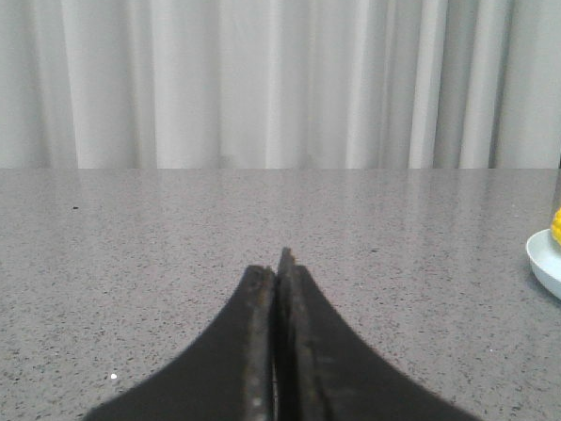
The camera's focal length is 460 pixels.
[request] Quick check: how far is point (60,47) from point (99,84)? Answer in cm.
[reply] 7.6
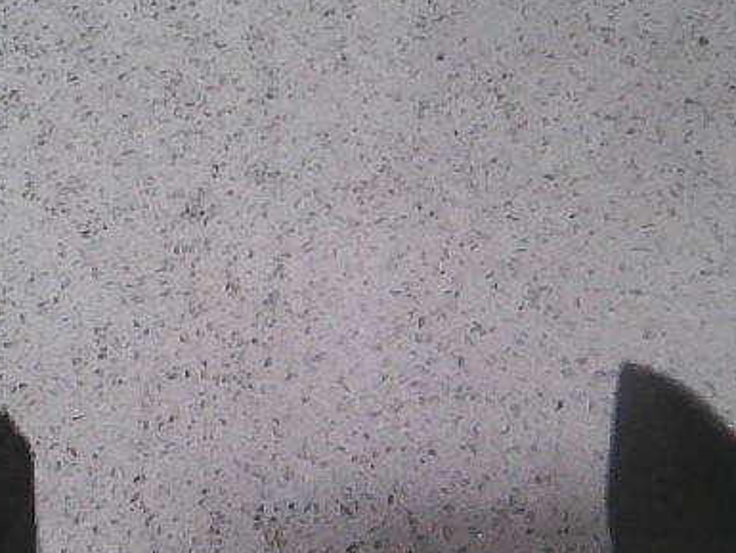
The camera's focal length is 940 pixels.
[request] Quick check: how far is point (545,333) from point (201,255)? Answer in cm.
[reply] 9.7
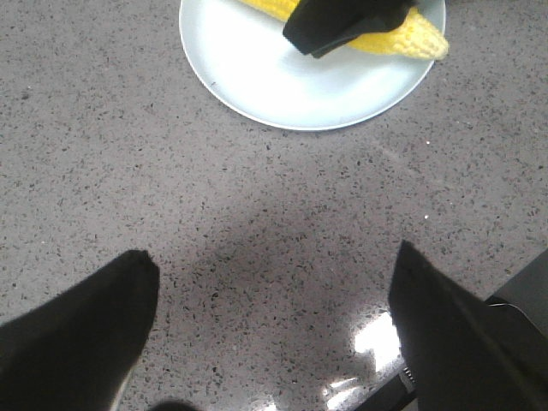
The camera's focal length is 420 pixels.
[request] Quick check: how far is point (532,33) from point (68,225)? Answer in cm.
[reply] 34.8
